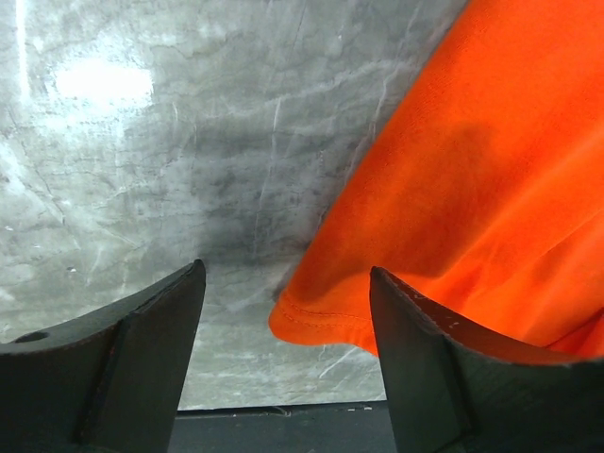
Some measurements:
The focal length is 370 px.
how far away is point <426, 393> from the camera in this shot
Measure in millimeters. Point <426, 393> appears at a camera distance of 81 millimeters.
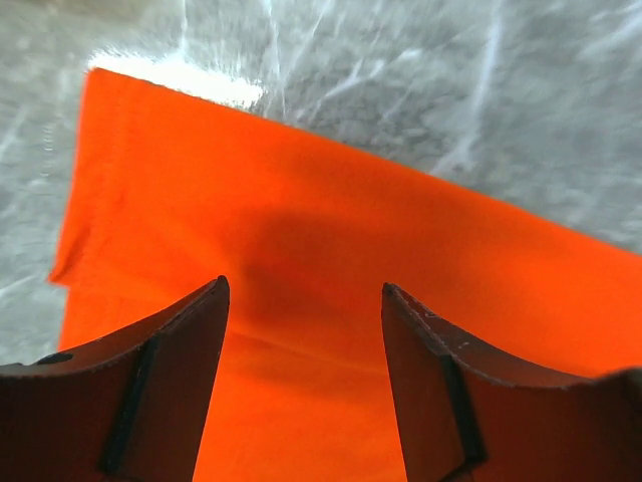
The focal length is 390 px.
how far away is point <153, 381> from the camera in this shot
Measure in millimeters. Point <153, 381> appears at a camera distance of 85 millimeters.
